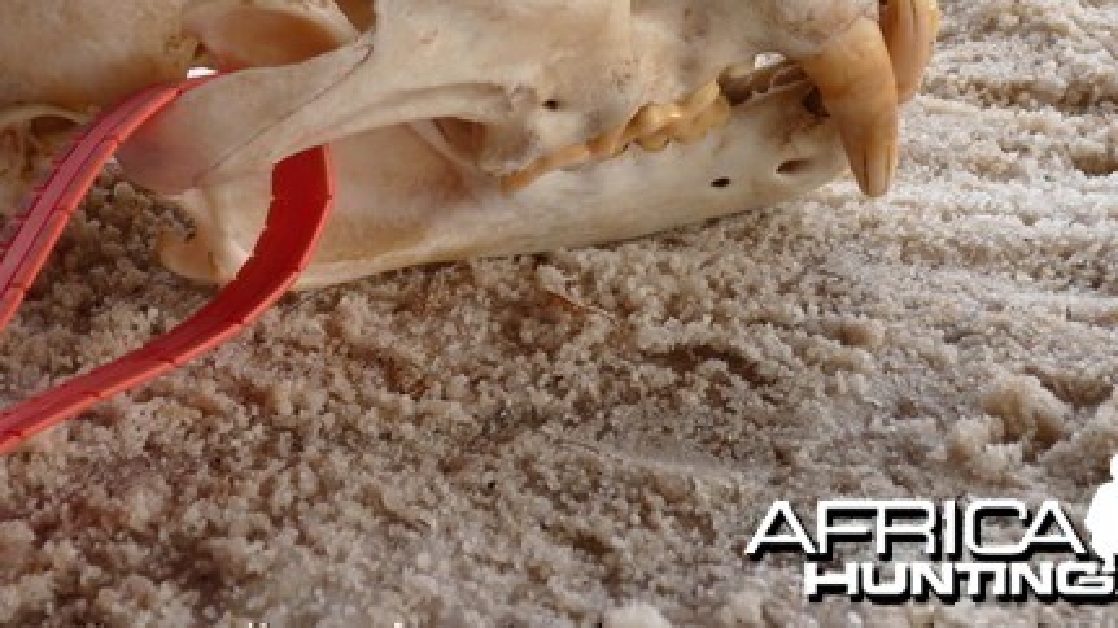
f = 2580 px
the upper canine tooth at [859, 102] grip opening = 1.3 cm
d(the tooth row at [636, 133], the upper canine tooth at [859, 102]) = 4.3 cm
